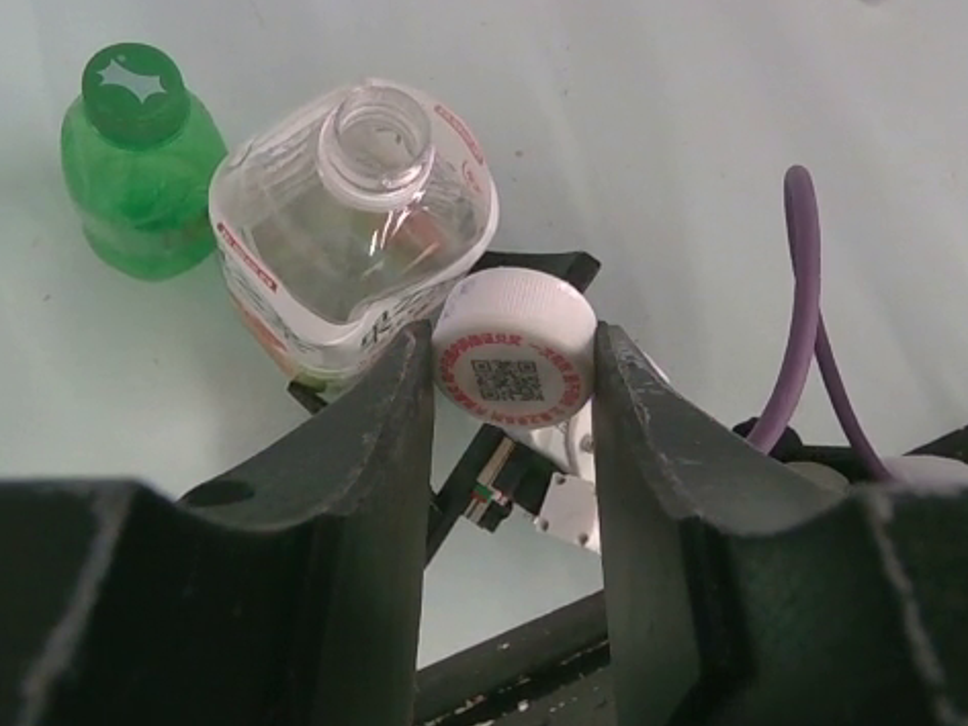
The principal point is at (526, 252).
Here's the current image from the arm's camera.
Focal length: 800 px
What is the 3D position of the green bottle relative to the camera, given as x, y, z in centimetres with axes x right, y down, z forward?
[-12.7, -3.7, 26.1]
